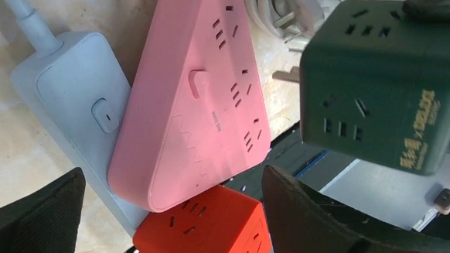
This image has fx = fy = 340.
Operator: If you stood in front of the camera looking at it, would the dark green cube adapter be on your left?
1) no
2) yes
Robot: 2
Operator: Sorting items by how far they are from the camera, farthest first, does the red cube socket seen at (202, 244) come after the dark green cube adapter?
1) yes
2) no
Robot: 2
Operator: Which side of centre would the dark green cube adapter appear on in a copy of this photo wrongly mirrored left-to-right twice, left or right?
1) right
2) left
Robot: 1
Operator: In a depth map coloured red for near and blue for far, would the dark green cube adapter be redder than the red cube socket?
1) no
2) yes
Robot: 2
